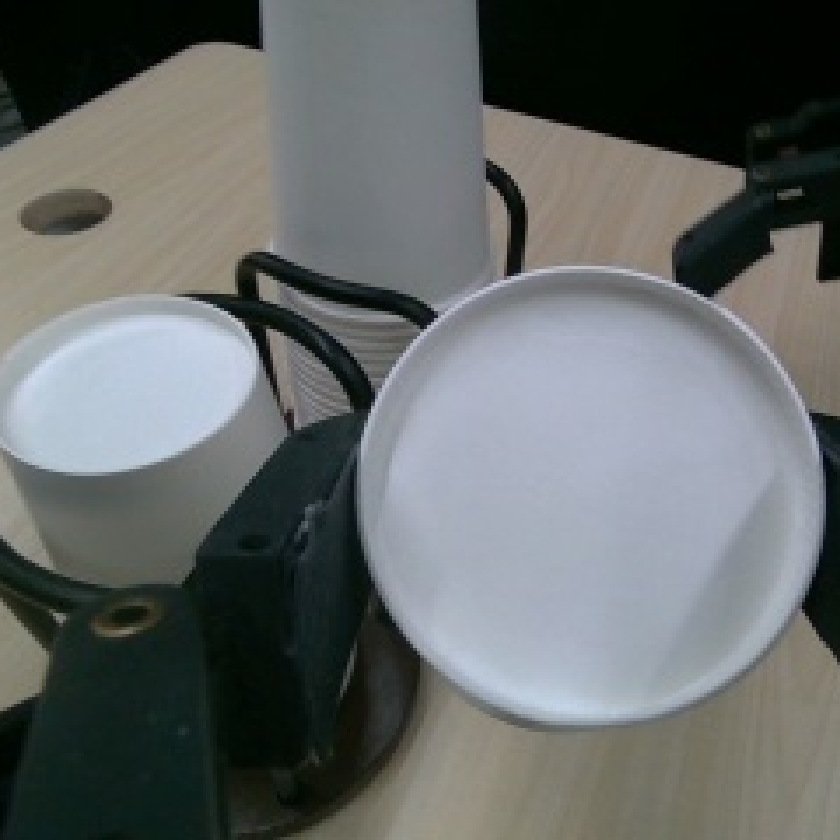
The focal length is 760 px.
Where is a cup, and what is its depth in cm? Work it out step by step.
Position in the image: (127, 400)
Opposite edges: (21, 497), (263, 380)
Size in the image = sqrt((263 - 21)**2 + (497 - 380)**2) = 269 px
Actual size ~ 5.3 cm
Depth = focal length * actual size / size in the image = 760 * 5.3 / 269 = 15.0 cm
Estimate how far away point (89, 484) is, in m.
0.145
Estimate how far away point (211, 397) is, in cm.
15.8
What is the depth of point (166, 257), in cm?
41.7
